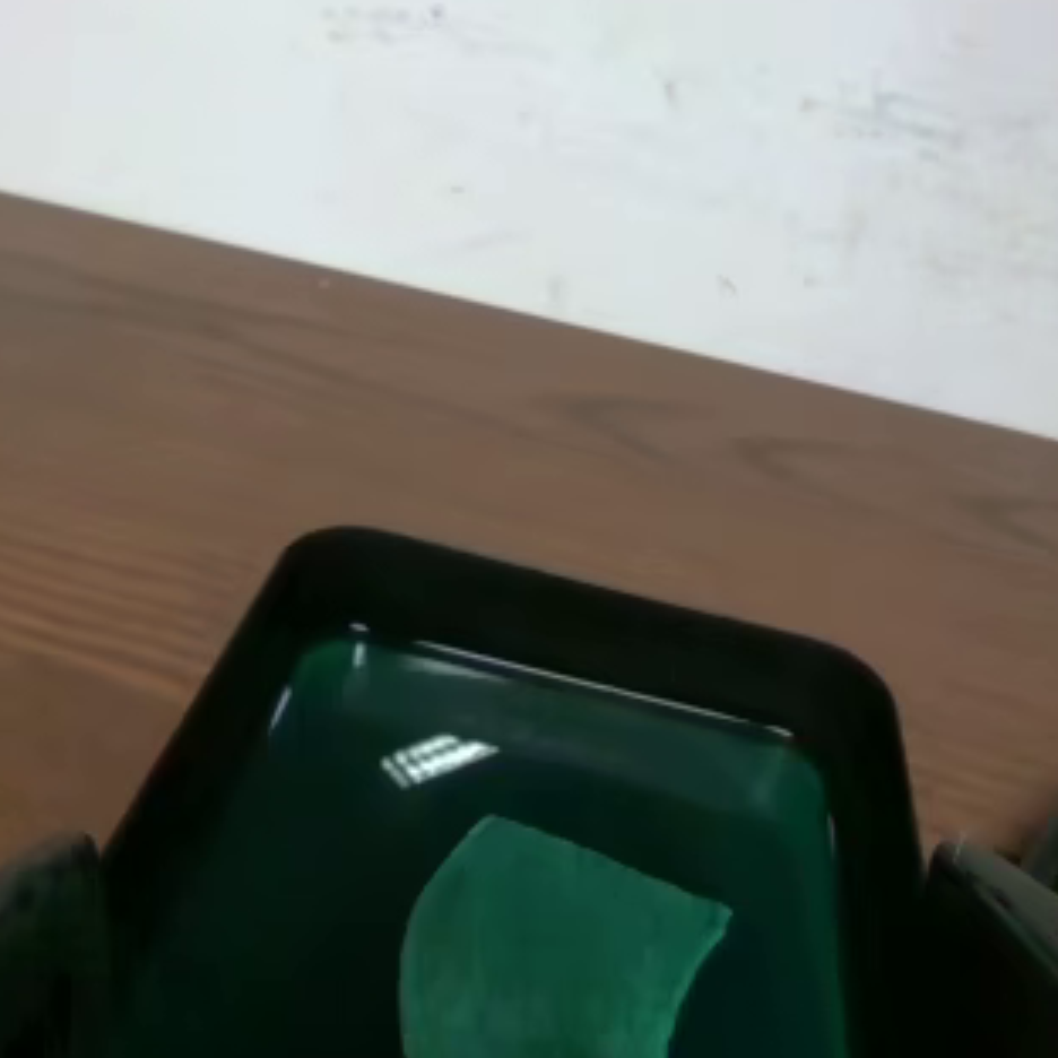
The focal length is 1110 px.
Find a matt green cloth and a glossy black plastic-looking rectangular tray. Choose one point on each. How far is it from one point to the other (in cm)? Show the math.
Matt green cloth: at (557, 964), depth ≈ 24.6 cm
Glossy black plastic-looking rectangular tray: at (574, 612), depth ≈ 35.0 cm
Gap across the image ≈ 7.0 cm
Depth gap = 35.0 − 24.6 = 10.4 cm
Distance = √(gap across the image² + depth gap²) = √(7.0² + 10.4²) = 12.5 cm
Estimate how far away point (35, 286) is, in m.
0.54
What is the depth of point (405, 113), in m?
0.55
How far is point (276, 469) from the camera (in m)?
0.45
